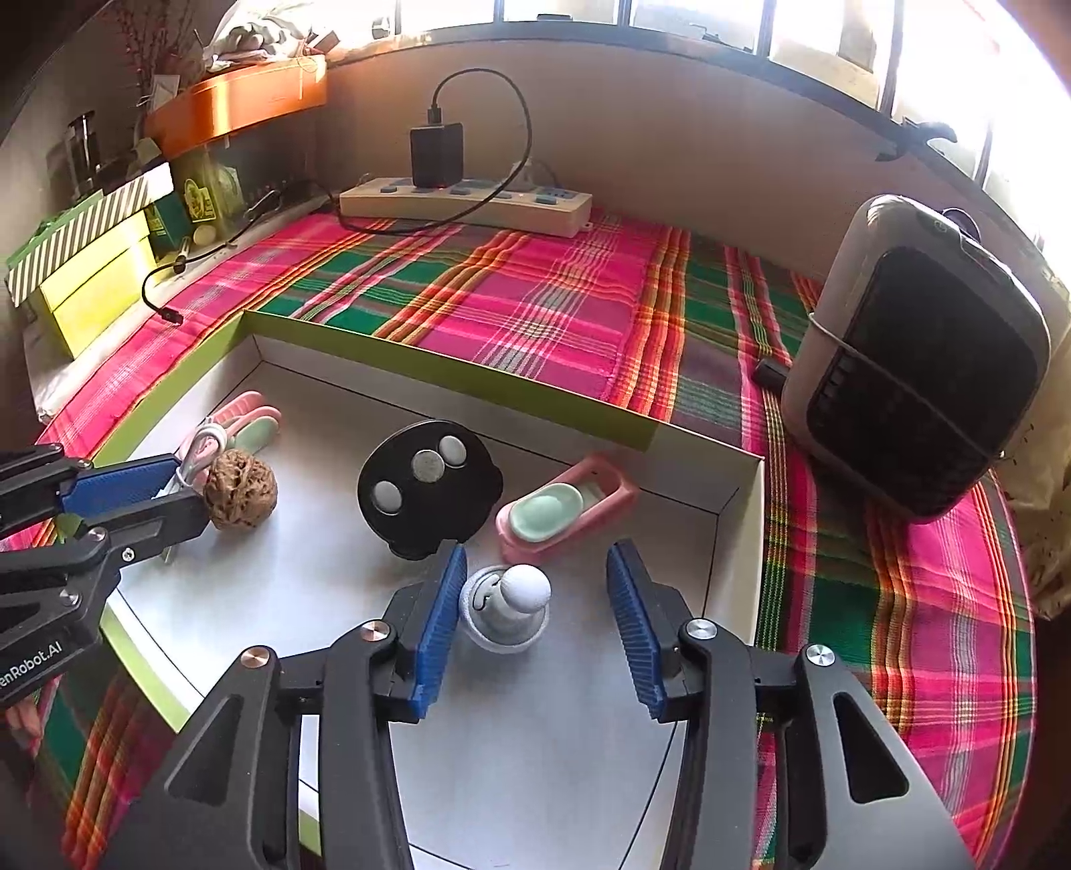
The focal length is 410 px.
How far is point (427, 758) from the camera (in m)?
0.090
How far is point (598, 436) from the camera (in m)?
0.142
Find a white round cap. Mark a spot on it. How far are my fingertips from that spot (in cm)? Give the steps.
Where the fingertips would meet: pixel (535, 562), depth ≈ 12.9 cm
White round cap: pixel (526, 587), depth ≈ 9.8 cm
Ahead = object depth - fingertip depth = 9.8 - 12.9 = -3.1 cm
Right of the fingertips ≈ -0.3 cm
Down from the fingertips ≈ -0.2 cm
Distance = √(ahead² + right² + down²) = √((-3.1)² + (-0.3)² + (-0.2)²) = 3.1 cm
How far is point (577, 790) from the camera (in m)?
0.086
